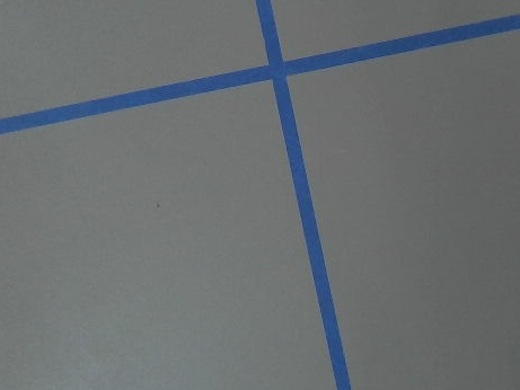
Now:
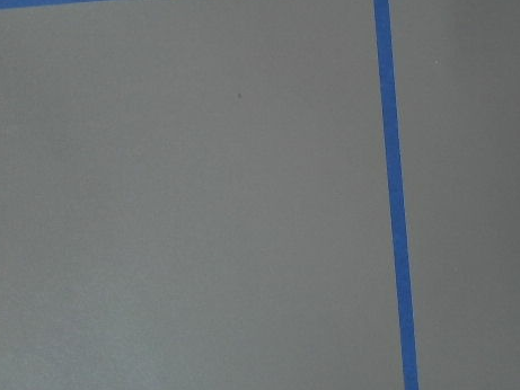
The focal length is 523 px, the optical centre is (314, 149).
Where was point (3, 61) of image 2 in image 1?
out of view
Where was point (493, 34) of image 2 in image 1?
[395, 117]
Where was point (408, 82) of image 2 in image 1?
[320, 173]
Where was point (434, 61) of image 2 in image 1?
[342, 150]
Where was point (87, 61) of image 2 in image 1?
[6, 191]
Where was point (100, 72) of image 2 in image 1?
[21, 200]
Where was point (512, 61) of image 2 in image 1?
[416, 140]
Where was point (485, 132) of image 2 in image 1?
[400, 211]
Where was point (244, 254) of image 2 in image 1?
[182, 356]
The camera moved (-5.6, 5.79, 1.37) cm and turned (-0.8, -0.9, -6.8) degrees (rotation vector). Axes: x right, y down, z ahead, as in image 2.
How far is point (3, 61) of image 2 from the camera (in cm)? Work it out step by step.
In image 1: out of view, so can't triangulate
Estimated depth: about 34.8 cm
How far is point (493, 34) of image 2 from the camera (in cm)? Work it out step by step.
In image 1: (395, 117)
Lens distortion: small
Without the rotation = (395, 117) rotated by (0.8, 0.9, 6.8) degrees = (407, 120)
Shift in x = 407 - 493 = -86 px
Pixels from centre = 407 - 314 = 93 px
Depth = (focal length * move right - pixels from centre * move ahead) / shift = (523 * (-5.6) - 93 * 1.37) / (-86) = (-2928.8 - 127.41) / (-86) = -3056.21 / (-86) = 35.5 cm
